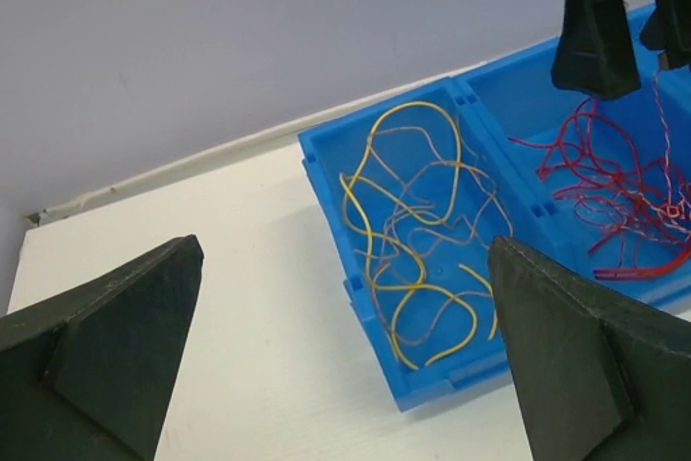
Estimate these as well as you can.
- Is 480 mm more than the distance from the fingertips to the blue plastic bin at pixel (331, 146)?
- yes
